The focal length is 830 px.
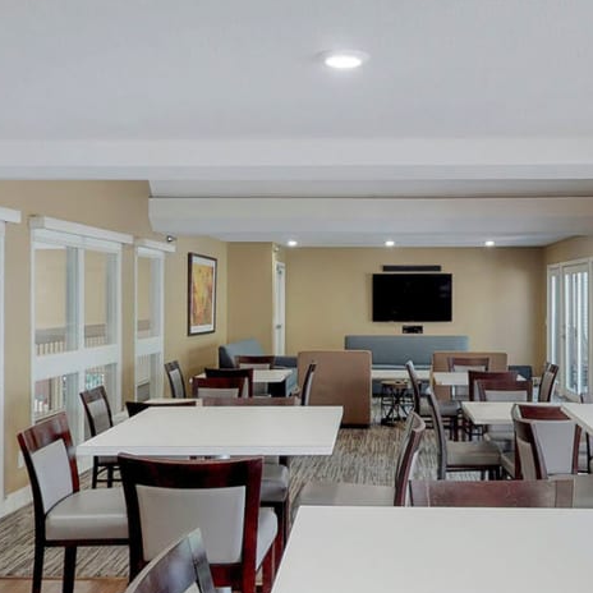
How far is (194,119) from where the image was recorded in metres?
3.83

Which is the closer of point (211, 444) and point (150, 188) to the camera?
point (211, 444)

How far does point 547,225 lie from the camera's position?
25.8 feet

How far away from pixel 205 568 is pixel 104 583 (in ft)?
8.44

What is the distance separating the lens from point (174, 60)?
2918 mm

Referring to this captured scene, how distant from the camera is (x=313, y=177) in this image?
4.54m

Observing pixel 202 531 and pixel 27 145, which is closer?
pixel 202 531

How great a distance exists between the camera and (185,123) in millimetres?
3920

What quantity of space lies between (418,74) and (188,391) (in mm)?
6437

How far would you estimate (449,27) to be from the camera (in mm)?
2518

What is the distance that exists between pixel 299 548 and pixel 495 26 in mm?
1648

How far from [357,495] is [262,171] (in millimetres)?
1886

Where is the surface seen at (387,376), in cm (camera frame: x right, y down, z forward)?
(121, 105, 1074)

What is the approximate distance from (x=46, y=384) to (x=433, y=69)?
166 inches

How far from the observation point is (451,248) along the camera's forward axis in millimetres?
12208

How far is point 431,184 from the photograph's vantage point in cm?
736

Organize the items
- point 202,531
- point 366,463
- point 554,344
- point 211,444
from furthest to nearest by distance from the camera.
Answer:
point 554,344
point 366,463
point 211,444
point 202,531

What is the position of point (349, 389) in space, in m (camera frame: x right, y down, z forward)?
(0.60, 1.04, 9.13)

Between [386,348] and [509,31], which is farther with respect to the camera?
[386,348]

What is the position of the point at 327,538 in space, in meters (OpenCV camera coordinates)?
(0.07, 0.56, 1.89)

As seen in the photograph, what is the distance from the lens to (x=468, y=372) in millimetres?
6435

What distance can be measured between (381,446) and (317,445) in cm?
538

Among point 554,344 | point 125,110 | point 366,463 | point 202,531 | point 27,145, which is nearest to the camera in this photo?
point 202,531
